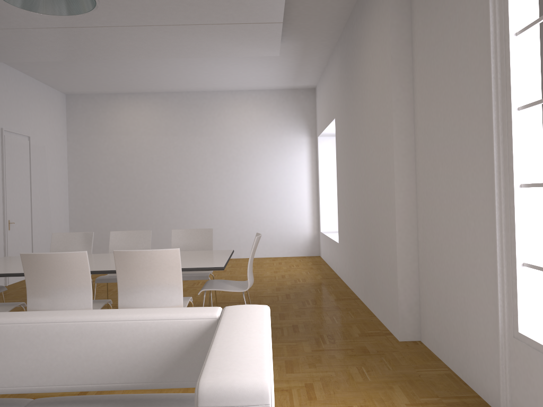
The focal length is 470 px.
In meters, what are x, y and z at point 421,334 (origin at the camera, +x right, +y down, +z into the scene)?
(1.28, 1.20, 4.01)

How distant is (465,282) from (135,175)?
7.89 m

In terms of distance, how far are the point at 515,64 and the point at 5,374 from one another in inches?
107

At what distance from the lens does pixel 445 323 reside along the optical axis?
346 cm

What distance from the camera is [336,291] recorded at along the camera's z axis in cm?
620

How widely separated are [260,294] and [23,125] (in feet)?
16.8

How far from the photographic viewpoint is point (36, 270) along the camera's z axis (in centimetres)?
336

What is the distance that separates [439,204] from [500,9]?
1.44 metres

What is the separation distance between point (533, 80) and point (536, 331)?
1.26 meters

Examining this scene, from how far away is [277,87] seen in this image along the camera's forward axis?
961cm

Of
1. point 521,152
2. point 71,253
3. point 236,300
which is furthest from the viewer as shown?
point 236,300

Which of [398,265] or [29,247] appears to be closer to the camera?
[398,265]

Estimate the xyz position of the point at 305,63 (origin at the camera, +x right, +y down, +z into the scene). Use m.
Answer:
(0.58, -2.20, 7.92)

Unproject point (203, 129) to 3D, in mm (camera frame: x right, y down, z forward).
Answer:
(-1418, -1335, 9785)

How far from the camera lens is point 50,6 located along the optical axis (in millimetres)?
2423

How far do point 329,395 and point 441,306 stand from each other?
1.13 metres

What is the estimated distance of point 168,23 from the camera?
546 cm

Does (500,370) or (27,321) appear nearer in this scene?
(27,321)

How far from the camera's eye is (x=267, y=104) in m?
9.81

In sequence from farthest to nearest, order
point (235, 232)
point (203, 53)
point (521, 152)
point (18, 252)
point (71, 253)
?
1. point (235, 232)
2. point (18, 252)
3. point (203, 53)
4. point (71, 253)
5. point (521, 152)

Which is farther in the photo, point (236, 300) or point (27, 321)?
point (236, 300)

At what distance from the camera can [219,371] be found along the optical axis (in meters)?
1.16

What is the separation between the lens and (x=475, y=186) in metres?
2.90
